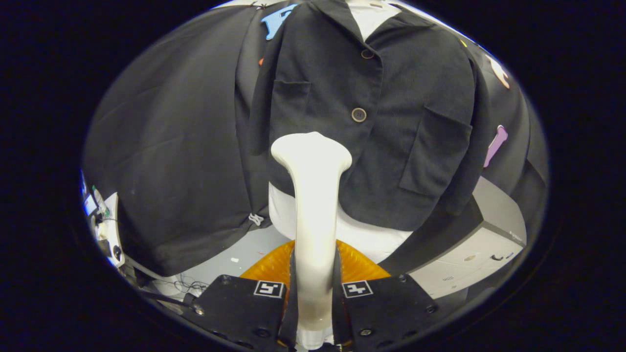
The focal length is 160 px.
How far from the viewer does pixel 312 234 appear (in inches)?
4.21

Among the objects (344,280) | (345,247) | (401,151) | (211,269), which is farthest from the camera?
(211,269)

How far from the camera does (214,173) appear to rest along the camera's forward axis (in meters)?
0.73

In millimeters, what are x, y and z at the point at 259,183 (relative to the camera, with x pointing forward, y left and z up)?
(1039, 397, -38)

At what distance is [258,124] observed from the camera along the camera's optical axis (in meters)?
0.30

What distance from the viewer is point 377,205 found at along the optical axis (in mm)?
222

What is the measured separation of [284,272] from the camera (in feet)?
0.28

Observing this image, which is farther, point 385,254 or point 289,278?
point 385,254

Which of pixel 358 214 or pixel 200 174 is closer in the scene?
pixel 358 214

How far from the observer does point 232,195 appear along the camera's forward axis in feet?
2.93

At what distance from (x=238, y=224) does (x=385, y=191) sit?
118.4 centimetres

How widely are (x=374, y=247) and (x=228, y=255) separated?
44.71 inches

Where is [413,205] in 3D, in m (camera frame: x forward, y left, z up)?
(0.200, -0.144, -0.046)

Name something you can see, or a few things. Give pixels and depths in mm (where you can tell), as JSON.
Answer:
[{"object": "grey-white box", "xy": [479, 249]}, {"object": "white garment steamer", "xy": [313, 205], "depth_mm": 117}, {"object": "dark buttoned jacket", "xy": [391, 112]}, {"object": "white dress form", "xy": [371, 239], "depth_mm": 263}]

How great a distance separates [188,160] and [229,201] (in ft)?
1.42

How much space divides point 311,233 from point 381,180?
0.14 metres

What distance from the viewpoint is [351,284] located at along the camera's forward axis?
6.4cm

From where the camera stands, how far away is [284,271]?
0.282 feet
